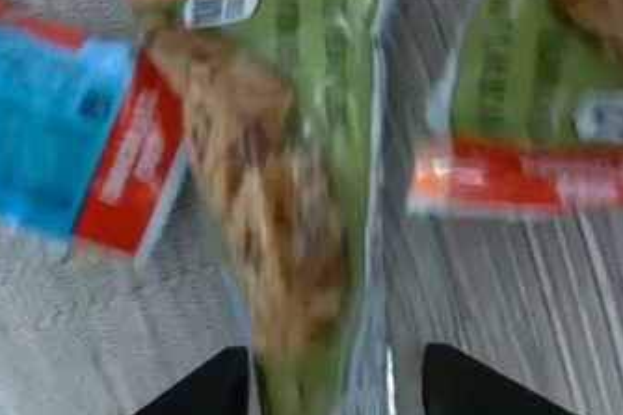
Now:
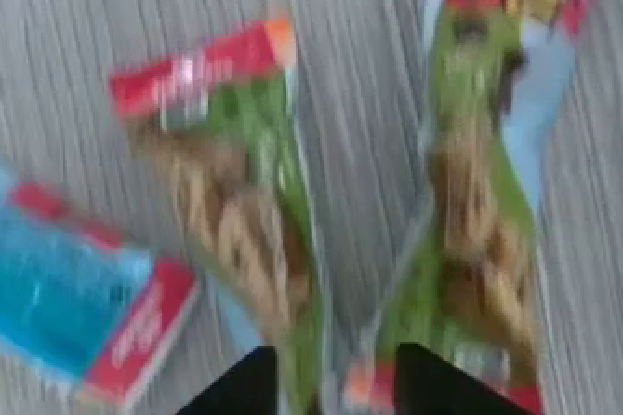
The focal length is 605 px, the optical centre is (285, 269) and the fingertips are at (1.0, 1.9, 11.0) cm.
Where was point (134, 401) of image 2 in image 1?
[149, 248]
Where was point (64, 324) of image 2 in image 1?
[31, 163]
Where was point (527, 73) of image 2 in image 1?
out of view
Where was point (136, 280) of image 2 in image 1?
[113, 85]
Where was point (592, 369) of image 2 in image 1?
out of view
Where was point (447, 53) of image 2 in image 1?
out of view
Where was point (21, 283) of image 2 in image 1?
out of view
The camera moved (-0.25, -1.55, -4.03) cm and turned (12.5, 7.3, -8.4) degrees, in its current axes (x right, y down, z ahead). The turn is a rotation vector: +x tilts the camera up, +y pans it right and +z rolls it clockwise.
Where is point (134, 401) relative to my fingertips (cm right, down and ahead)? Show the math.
In image 1: (149, 248)
Lens distortion: small
Without the rotation = (149, 248) rotated by (-12.5, -7.3, 8.4) degrees = (58, 356)
Disparity in x = 58 − 134 = -76 px
Pixels from centre = 58 − 285 = -227 px
Depth = (focal length × move right − pixels from centre × move ahead) / disparity = (605 × (-0.25) − (-227) × (-4.03)) / (-76) = (-151.25 − 914.81) / (-76) = -1066.06 / (-76) = 14.0 cm
Right of the camera = (x − centre x) × depth / focal length = (134 − 285) × 14.0 / 605 = -3.5 cm
Down from the camera = (y − centre y) × depth / focal length = (401 − 269) × 14.0 / 605 = 3.1 cm
From the fingertips = (right, down, depth) − fingertips = (-3.5, 3.1, 14.0) − (1.0, 1.9, 11.0) = (-4.5, 1.2, 3.0) cm
Would closing now pinch that exact spot? no
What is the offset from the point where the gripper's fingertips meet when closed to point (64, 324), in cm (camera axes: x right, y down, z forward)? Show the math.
In image 1: (31, 163)
Lens distortion: small
Without the rotation = (31, 163) rotated by (-12.5, -7.3, 8.4) degrees = (-49, 250)
Disparity in x = -49 − 64 = -113 px
Pixels from centre = -49 − 285 = -334 px
Depth = (focal length × move right − pixels from centre × move ahead) / disparity = (605 × (-0.25) − (-334) × (-4.03)) / (-113) = (-151.25 − 1346.02) / (-113) = -1497.27 / (-113) = 13.3 cm
Right of the camera = (x − centre x) × depth / focal length = (64 − 285) × 13.3 / 605 = -4.9 cm
Down from the camera = (y − centre y) × depth / focal length = (324 − 269) × 13.3 / 605 = 1.2 cm
From the fingertips = (right, down, depth) − fingertips = (-4.9, 1.2, 13.3) − (1.0, 1.9, 11.0) = (-5.9, -0.7, 2.3) cm
Would closing now pinch that exact spot? no
